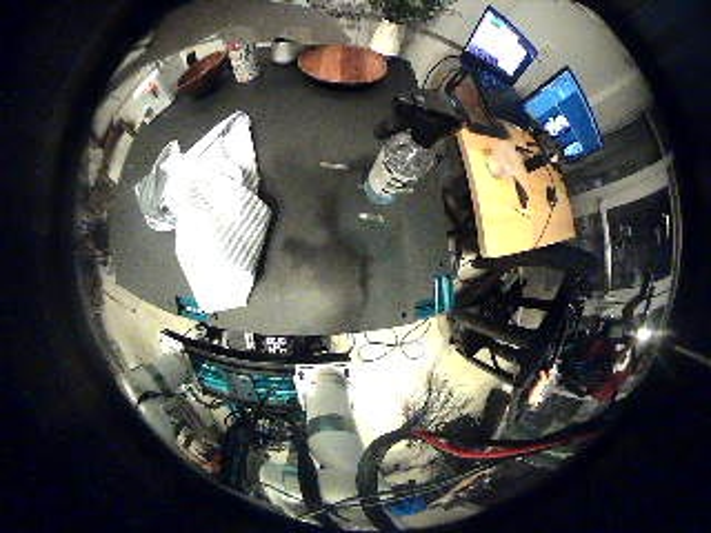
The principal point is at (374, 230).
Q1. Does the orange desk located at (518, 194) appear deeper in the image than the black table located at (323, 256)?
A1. yes

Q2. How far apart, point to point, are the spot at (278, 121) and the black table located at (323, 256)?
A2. 321 mm

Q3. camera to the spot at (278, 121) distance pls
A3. 305 mm

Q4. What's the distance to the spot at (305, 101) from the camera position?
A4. 333 mm

